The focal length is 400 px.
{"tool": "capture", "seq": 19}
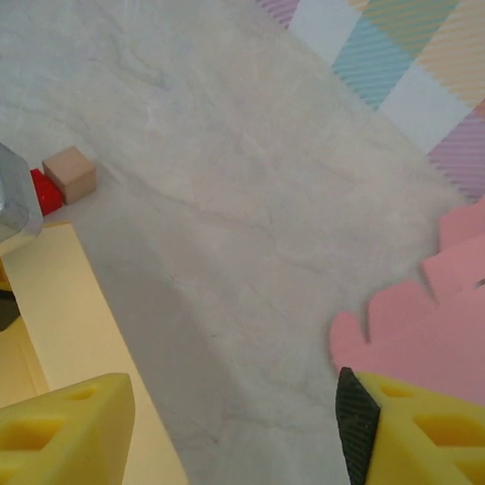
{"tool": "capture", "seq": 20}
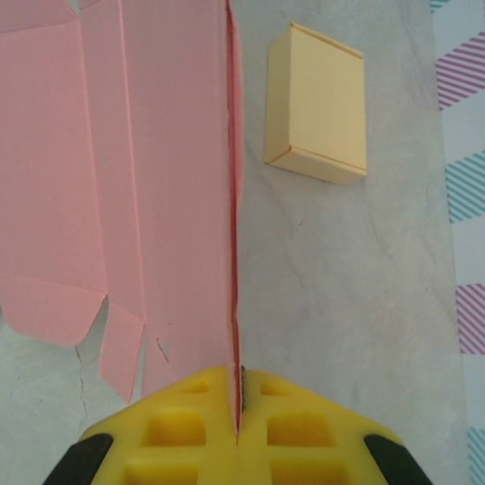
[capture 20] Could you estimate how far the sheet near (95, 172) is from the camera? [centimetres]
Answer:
18.7 cm
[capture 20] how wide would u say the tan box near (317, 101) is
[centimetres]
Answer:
11.5 cm
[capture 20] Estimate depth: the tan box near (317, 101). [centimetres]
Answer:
41.7 cm
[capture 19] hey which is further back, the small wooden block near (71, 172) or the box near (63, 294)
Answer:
the small wooden block
